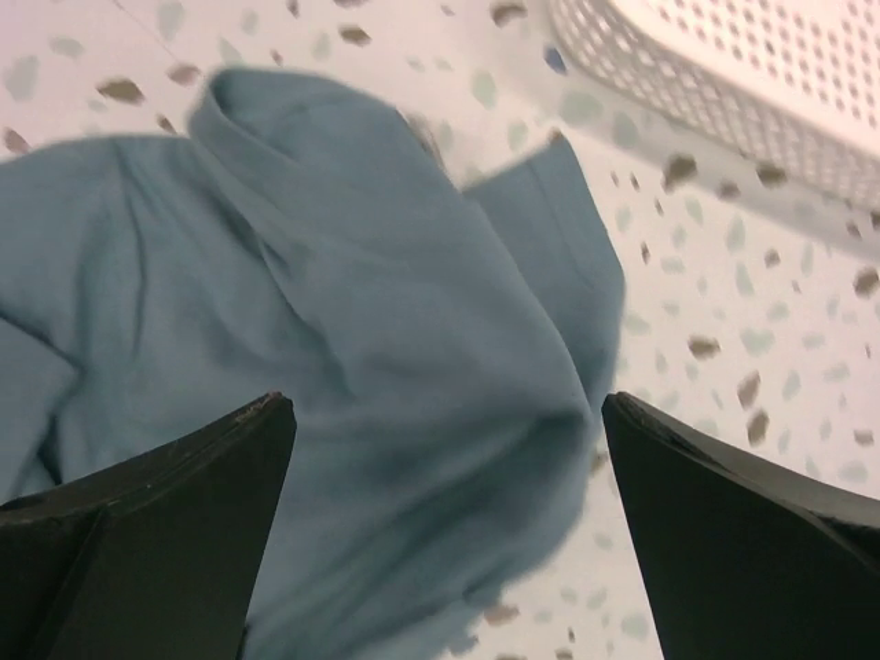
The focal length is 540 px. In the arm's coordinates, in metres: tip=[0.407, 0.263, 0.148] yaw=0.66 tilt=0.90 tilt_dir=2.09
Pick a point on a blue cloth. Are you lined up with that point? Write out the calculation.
Blue cloth: at (292, 168)
Going straight down, the gripper lands at: (423, 388)
Offset right in the picture ≈ -0.051 m
Offset up in the picture ≈ 0.086 m
Picture right, in the arm's axes = (cos(yaw), sin(yaw)) = (cos(0.66), sin(0.66)) = (0.790, 0.613)
Picture up, in the arm's axes = (-sin(yaw), cos(yaw)) = (-0.613, 0.790)
Move = offset right · picture right + offset up · picture up = -0.051 · (0.790, 0.613) + 0.086 · (-0.613, 0.790) = (-0.093, 0.037) m
Target = tip + move = (0.407, 0.263) + (-0.093, 0.037) = (0.314, 0.300) m
Distance to move = √((-0.093)² + 0.037²) = 0.100 m
Lined up (within 0.02 m)? 0.100 ≥ 0.02, so no
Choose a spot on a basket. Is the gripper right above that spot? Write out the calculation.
Basket: at (799, 61)
Going straight down, the gripper lands at: (423, 388)
Offset right in the picture ≈ 0.222 m
Offset up in the picture ≈ 0.178 m
Picture right, in the arm's axes = (cos(yaw), sin(yaw)) = (cos(0.66), sin(0.66)) = (0.790, 0.613)
Picture up, in the arm's axes = (-sin(yaw), cos(yaw)) = (-0.613, 0.790)
Move = offset right · picture right + offset up · picture up = 0.222 · (0.790, 0.613) + 0.178 · (-0.613, 0.790) = (0.066, 0.277) m
Target = tip + move = (0.407, 0.263) + (0.066, 0.277) = (0.473, 0.540) m
Distance to move = √(0.066² + 0.277²) = 0.285 m
Lined up (within 0.02 m)? 0.285 ≥ 0.02, so no
